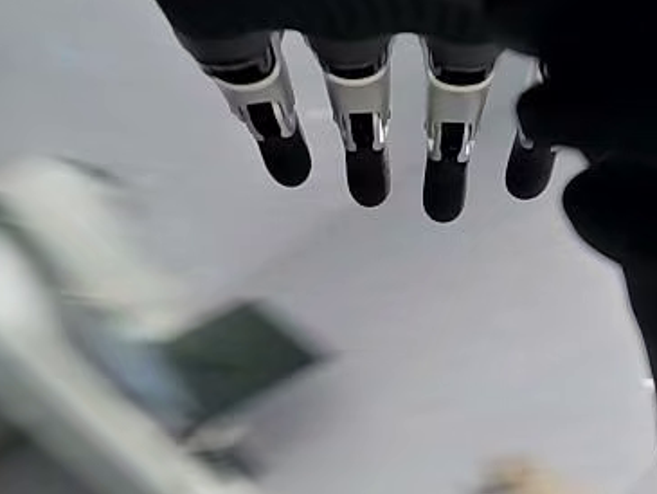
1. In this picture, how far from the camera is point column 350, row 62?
around 14.0 cm
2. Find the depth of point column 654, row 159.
around 6.4 cm
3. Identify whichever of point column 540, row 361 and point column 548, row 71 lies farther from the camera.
point column 540, row 361
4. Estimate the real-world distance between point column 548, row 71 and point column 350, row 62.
around 7.9 cm
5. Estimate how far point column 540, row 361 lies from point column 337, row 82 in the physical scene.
around 74.0 cm
